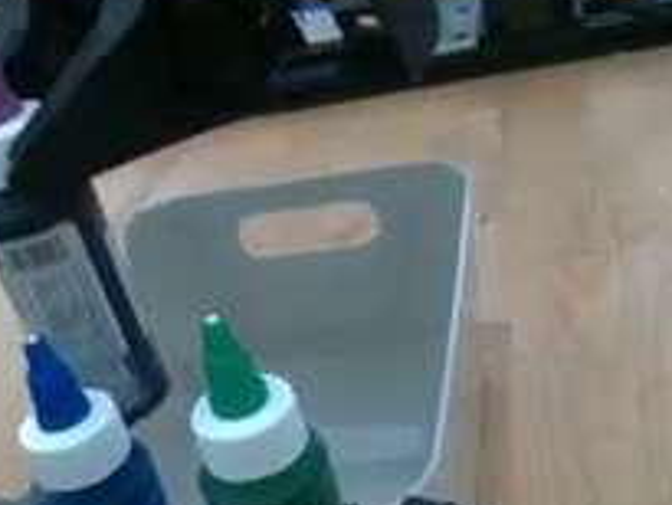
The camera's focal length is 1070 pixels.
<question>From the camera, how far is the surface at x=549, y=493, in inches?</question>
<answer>About 14.4 in.</answer>
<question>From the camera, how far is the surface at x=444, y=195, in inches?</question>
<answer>About 16.2 in.</answer>
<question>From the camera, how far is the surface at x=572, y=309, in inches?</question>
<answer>About 18.2 in.</answer>
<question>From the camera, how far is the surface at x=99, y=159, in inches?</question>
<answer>About 11.3 in.</answer>
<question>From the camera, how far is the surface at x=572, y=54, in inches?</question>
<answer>About 28.1 in.</answer>
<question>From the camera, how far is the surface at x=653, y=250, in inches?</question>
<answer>About 19.2 in.</answer>
